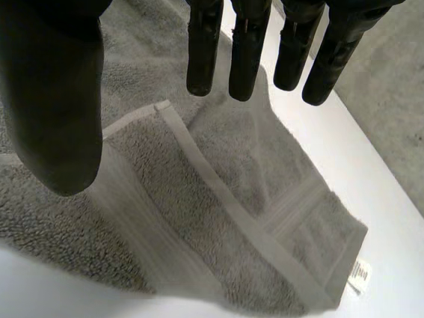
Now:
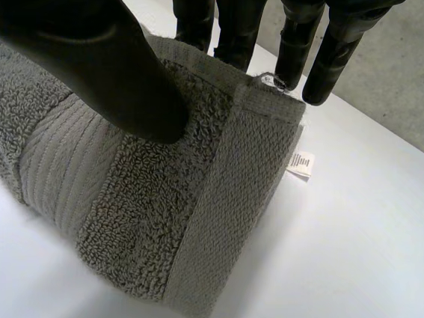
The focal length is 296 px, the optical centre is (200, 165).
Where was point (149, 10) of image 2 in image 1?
[267, 53]
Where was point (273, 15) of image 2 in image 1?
[379, 96]
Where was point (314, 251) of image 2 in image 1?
out of view
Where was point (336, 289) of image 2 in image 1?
out of view
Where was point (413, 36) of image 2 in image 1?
out of view
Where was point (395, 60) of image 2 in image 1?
out of view
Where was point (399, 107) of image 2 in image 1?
out of view
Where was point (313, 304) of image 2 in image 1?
out of view
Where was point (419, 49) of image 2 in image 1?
out of view
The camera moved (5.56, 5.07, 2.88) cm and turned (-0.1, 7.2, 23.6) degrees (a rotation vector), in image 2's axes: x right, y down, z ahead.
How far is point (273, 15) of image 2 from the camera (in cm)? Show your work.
In image 1: (379, 96)
Lens distortion: small
Corrected for the turn = (379, 96) rotated by (0.1, -7.2, -23.6) degrees = (293, 44)
Shift in y = 44 - 15 = 29 px
Pixels from centre = 44 - 165 = -121 px
Depth = (focal length * move down - pixels from centre * move ahead) / shift = (296 * 5.07 - (-121) * 2.88) / 29 = (1500.72 - (-348.48)) / 29 = 1849.2 / 29 = 63.8 cm
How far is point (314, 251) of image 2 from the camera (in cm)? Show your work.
In image 1: out of view, so can't triangulate
Estimated depth ≈ 22.7 cm
